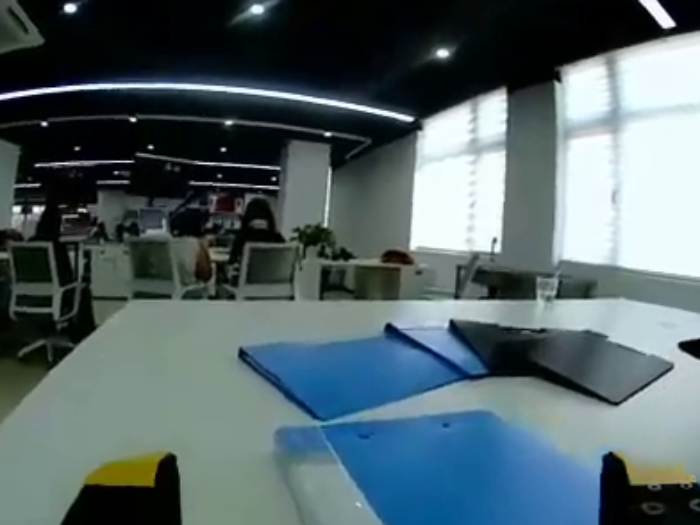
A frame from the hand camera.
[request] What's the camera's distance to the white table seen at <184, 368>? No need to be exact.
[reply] I'd estimate 0.5 meters.
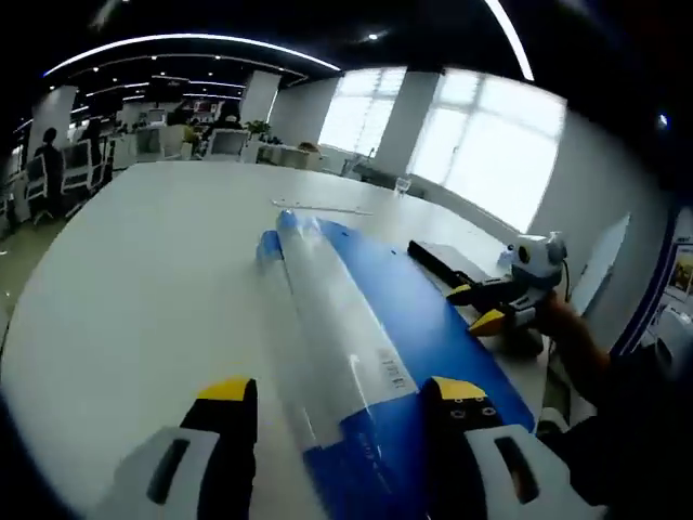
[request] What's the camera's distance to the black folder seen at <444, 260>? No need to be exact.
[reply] I'd estimate 0.4 meters.
